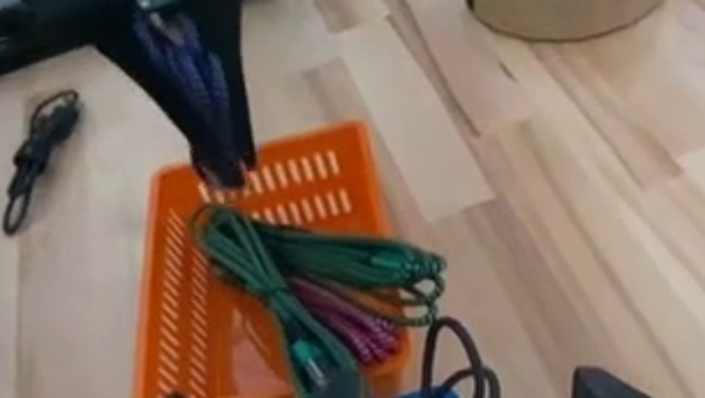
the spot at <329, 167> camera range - 39.9 cm
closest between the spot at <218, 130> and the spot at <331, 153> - the spot at <218, 130>
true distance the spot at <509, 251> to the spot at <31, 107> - 38.6 cm
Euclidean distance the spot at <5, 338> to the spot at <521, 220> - 28.9 cm
